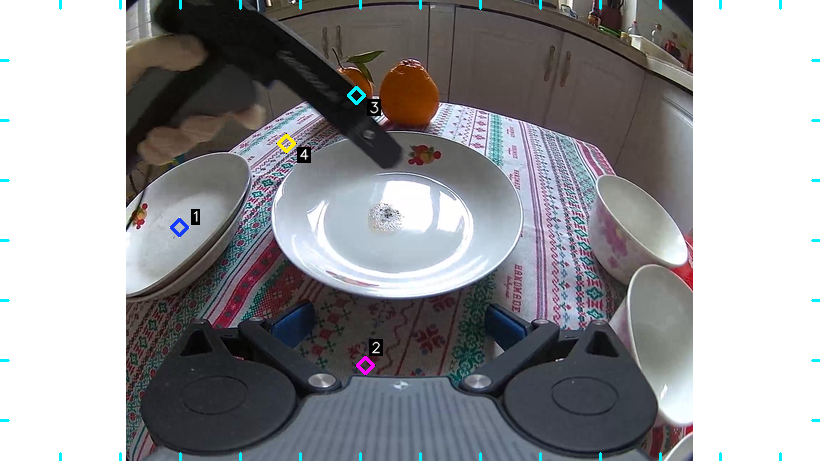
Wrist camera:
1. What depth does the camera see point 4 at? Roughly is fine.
I'd say 31 centimetres.
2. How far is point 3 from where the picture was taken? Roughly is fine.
It's roughly 11 centimetres from the lens.
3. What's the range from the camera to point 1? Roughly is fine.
Roughly 19 centimetres from the viewpoint.
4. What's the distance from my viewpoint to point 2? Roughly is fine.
Approximately 13 centimetres.
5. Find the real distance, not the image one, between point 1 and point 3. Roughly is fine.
About 22 centimetres apart.
